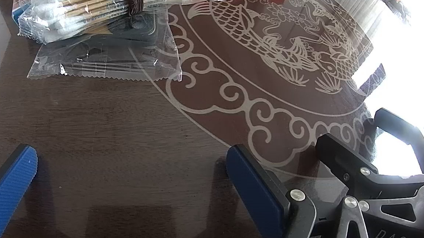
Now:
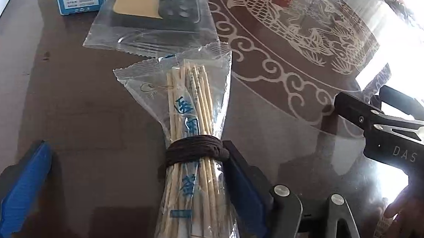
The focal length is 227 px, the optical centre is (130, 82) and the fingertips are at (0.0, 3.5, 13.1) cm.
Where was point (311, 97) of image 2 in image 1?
[282, 130]
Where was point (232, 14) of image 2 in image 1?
[192, 25]
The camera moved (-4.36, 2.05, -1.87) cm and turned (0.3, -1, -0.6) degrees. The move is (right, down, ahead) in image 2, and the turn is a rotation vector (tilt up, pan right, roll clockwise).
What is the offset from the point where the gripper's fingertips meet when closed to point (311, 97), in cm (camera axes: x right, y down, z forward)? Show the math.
In image 1: (282, 130)
Lens distortion: too large to triangulate
Depth by eye ≈ 13.8 cm
Right of the camera ≈ 14.5 cm
Down from the camera ≈ 1.2 cm
From the fingertips = (right, down, depth) − fingertips = (14.5, 1.2, 13.8) − (0.0, 3.5, 13.1) = (14.5, -2.3, 0.7) cm
Between the fingers? no
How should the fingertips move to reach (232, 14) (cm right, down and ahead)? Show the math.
In image 1: (192, 25)
Lens distortion: too large to triangulate
Depth by eye ≈ 19.5 cm
Right of the camera ≈ 9.8 cm
Down from the camera ≈ -6.6 cm
From the fingertips = (right, down, depth) − fingertips = (9.8, -6.6, 19.5) − (0.0, 3.5, 13.1) = (9.8, -10.1, 6.4) cm
Between the fingers? no
